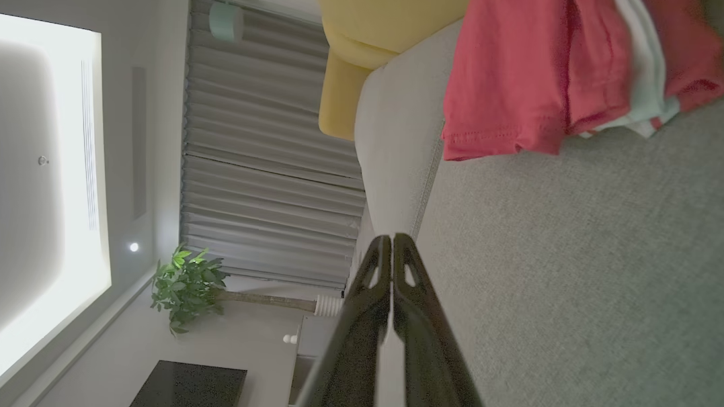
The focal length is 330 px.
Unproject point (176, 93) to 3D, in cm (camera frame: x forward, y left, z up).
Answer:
(351.9, 186.6, 110.7)

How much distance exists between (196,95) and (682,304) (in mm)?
4093

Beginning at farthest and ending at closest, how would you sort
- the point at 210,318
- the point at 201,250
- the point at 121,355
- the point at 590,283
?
the point at 201,250, the point at 210,318, the point at 121,355, the point at 590,283

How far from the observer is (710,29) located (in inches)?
4.14

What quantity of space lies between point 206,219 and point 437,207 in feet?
13.435

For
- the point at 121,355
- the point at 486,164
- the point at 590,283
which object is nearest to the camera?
the point at 590,283

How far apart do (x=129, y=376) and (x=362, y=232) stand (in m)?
2.388

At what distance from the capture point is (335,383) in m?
0.059

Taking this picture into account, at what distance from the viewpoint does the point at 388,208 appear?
2.383 ft

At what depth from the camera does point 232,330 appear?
3336 millimetres

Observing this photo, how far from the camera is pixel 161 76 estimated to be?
3.464m

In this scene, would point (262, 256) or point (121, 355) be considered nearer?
point (121, 355)

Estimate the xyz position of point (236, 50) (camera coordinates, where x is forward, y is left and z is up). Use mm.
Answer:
(3470, 1250, 1528)

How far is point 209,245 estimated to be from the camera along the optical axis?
4.092 meters

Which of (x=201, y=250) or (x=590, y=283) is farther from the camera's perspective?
(x=201, y=250)

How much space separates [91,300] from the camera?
3062 millimetres

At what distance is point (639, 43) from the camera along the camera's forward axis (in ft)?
0.379

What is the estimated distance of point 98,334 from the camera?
2.983 meters

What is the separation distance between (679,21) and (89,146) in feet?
11.515

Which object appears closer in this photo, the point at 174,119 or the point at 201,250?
the point at 174,119

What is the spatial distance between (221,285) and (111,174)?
1411 mm

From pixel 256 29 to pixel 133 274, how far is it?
2.903 metres

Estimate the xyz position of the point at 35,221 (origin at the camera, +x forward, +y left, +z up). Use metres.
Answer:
(2.428, 2.309, -0.132)
